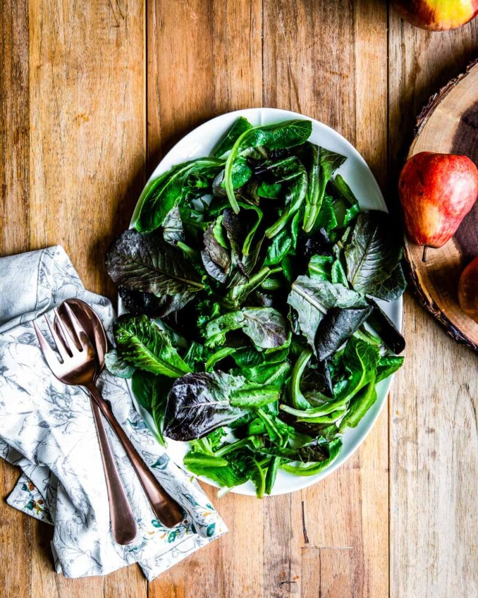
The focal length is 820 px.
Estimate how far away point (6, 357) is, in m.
0.724
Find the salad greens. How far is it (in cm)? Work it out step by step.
Location: (256, 305)
Edges: (259, 493), (262, 125)
Apparent span = sqrt((262 - 259)^2 + (493 - 125)^2) = 368 px
True span ≈ 32.0 cm
Distance from the camera = focal length * true span / apparent span = 820 * 32.0 / 368 = 71.3 cm
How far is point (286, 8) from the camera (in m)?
0.755
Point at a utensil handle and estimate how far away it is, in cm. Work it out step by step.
Location: (142, 469)
Edges: (89, 384), (174, 524)
Apparent span = sqrt((174 - 89)^2 + (524 - 384)^2) = 164 px
True span ≈ 15.0 cm
Distance from the camera = focal length * true span / apparent span = 820 * 15.0 / 164 = 75.0 cm
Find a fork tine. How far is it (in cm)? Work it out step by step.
Location: (46, 350)
Edges: (33, 320), (56, 374)
Apparent span = sqrt((56 - 33)^2 + (374 - 320)^2) = 59 px
True span ≈ 5.3 cm
Distance from the camera = focal length * true span / apparent span = 820 * 5.3 / 59 = 73.7 cm
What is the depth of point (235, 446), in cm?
73.2
